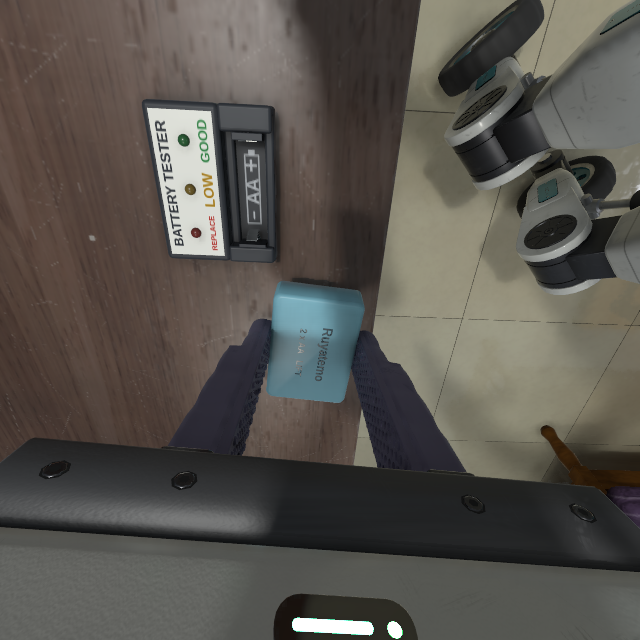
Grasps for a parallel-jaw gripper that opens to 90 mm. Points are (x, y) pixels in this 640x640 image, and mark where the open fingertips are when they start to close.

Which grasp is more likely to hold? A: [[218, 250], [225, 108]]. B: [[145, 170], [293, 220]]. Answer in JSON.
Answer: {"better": "B", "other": "too_narrow"}

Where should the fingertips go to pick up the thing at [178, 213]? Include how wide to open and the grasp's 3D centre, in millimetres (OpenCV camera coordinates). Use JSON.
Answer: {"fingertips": [[144, 182], [295, 190]], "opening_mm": 89, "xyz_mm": [-59, -79, 201]}

